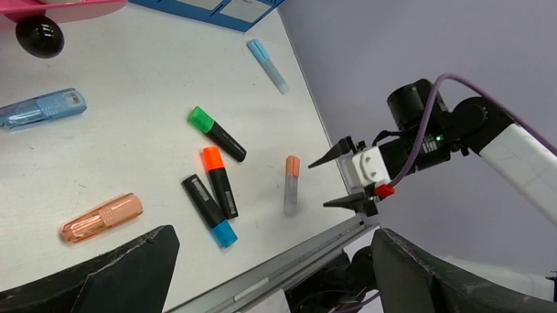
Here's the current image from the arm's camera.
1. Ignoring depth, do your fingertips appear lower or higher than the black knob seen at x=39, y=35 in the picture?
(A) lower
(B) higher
A
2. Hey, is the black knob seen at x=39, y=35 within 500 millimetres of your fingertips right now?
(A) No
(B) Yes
B
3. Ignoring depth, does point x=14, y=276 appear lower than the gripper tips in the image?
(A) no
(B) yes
B
